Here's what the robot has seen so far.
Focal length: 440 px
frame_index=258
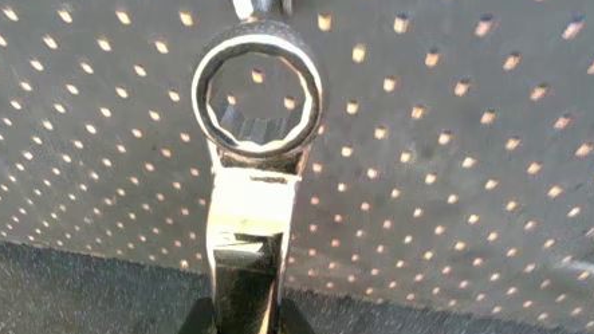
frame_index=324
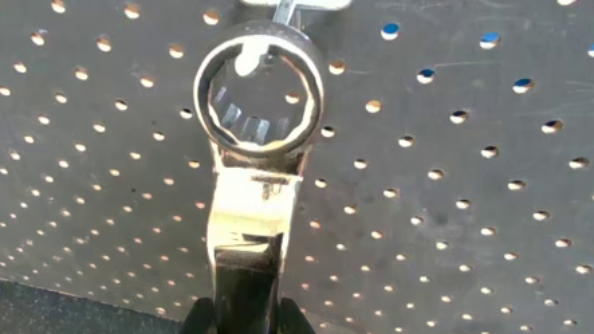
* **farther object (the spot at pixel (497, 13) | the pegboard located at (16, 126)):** The pegboard located at (16, 126).
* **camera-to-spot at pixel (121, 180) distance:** 19.1 centimeters.
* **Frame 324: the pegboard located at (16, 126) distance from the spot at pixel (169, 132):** 7.4 centimeters.
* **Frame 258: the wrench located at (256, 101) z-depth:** 18.6 centimeters.
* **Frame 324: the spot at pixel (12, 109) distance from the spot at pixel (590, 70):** 20.1 centimeters.
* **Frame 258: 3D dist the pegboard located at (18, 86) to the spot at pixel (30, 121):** 2.4 centimeters.
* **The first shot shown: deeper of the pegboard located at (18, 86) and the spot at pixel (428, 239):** The spot at pixel (428, 239).
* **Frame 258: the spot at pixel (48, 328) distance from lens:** 29.3 centimeters.
